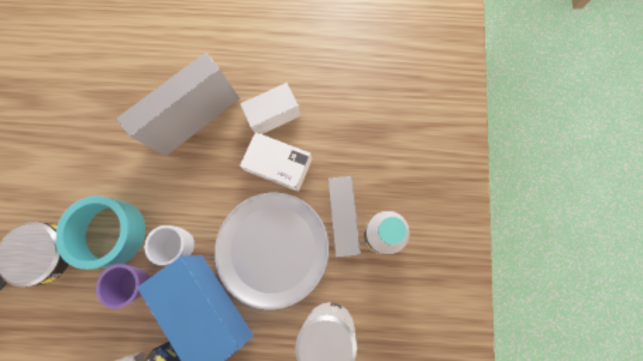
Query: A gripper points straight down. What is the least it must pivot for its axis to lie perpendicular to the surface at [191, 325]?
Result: 0°.
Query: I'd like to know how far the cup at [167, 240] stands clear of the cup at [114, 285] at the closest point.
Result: 0.023 metres.
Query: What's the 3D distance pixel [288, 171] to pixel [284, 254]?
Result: 0.118 metres.
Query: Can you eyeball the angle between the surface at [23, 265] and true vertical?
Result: 90°.
